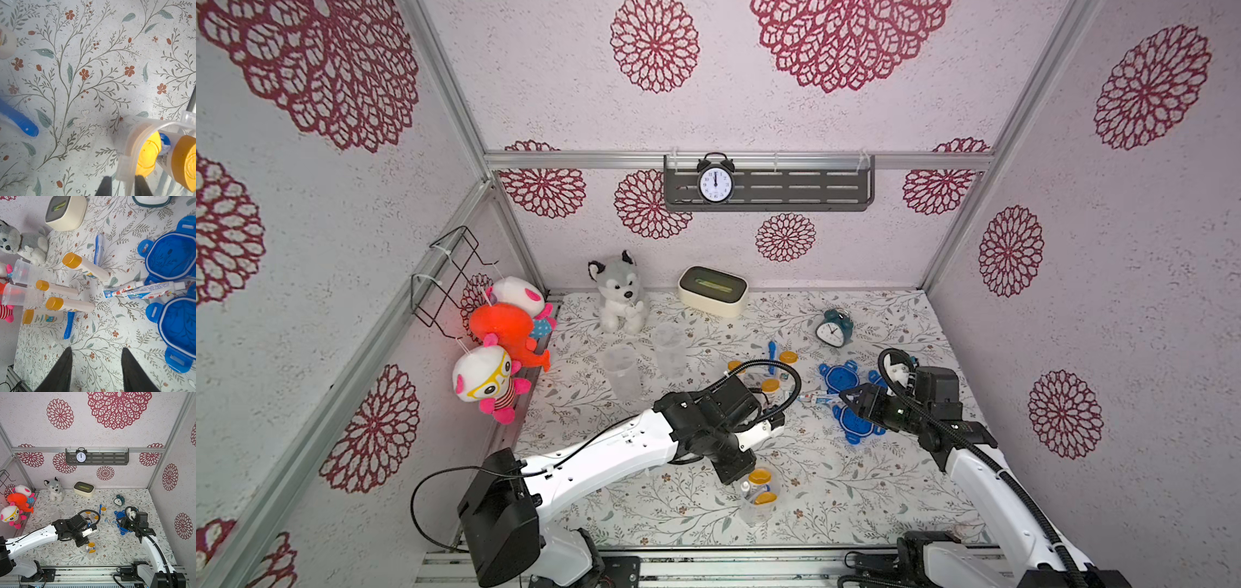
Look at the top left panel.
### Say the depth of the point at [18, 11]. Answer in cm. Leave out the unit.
23.6

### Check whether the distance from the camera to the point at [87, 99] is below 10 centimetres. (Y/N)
N

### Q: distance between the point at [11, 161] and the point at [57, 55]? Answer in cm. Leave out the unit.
16.2

